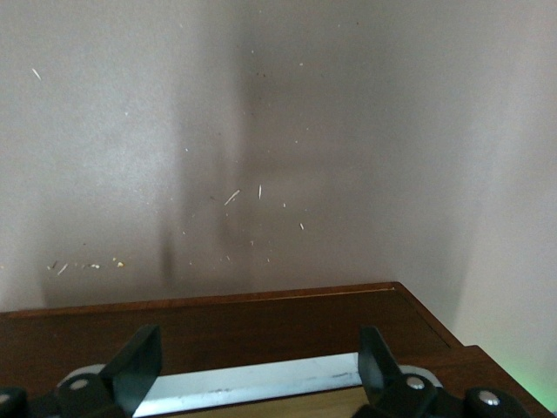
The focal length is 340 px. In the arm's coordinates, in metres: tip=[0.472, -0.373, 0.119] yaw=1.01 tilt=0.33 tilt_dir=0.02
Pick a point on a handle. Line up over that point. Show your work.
Handle: pixel (252, 383)
Going straight down, the gripper lands at: (239, 233)
Offset right in the image ≈ -0.005 m (measured parallel to the ground, though from here the point appears right of the landing spot)
Offset up in the image ≈ -0.028 m
Image right, in the arm's axes = (cos(yaw), sin(yaw)) = (cos(1.01), sin(1.01)) = (0.532, 0.847)
Image up, in the arm's axes = (-sin(yaw), cos(yaw)) = (-0.847, 0.532)
Move = offset right × image right + offset up × image up = -0.005 × (0.532, 0.847) + (-0.028) × (-0.847, 0.532) = (0.021, -0.019) m
Target = tip + move = (0.472, -0.373) + (0.021, -0.019) = (0.493, -0.392) m
Length of the move = √(0.021² + (-0.019)²) = 0.028 m
Lined up before the move (within 0.02 m)? 0.028 ≥ 0.02, so no
